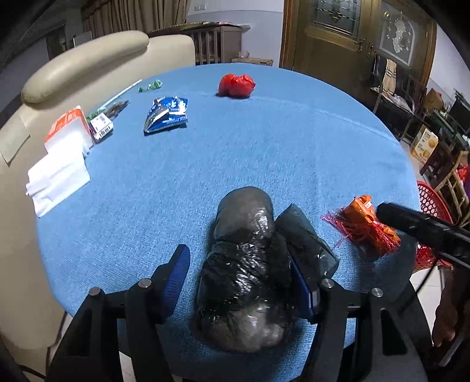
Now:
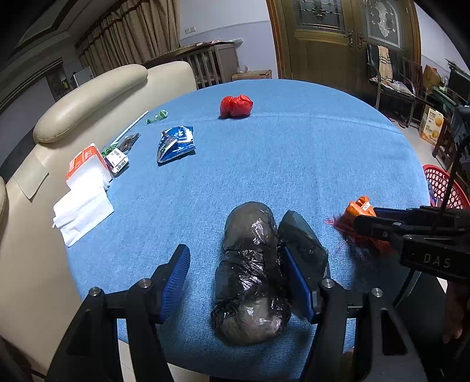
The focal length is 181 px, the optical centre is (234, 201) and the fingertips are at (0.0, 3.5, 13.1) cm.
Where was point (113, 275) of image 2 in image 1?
[82, 254]
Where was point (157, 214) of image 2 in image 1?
[137, 188]
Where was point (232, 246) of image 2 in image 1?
[228, 237]
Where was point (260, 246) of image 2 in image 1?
[262, 241]
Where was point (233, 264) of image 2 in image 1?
[230, 259]
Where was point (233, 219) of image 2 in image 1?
[230, 206]
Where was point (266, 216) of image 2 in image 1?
[269, 206]
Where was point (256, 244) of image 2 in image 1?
[259, 239]
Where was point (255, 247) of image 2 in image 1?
[256, 242]
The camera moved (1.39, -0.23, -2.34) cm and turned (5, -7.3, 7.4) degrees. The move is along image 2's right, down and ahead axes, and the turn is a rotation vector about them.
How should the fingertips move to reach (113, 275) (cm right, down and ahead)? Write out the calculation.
Same point in image 1: (82, 254)
Lens distortion: too large to triangulate
Depth by eye ≈ 17.0 cm
Right of the camera ≈ -14.7 cm
Down from the camera ≈ 8.9 cm
From the fingertips = (right, down, depth) − fingertips = (-14.7, 8.9, 17.0) − (0.0, 3.5, 13.1) = (-14.7, 5.4, 3.9) cm
Would the fingertips close on that exact spot? no
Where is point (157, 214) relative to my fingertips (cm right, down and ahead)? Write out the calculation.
Same point in image 1: (137, 188)
Lens distortion: too large to triangulate
Depth by eye ≈ 22.3 cm
Right of the camera ≈ -10.1 cm
Down from the camera ≈ 1.7 cm
From the fingertips = (right, down, depth) − fingertips = (-10.1, 1.7, 22.3) − (0.0, 3.5, 13.1) = (-10.1, -1.8, 9.2) cm
Would the fingertips close on that exact spot? no
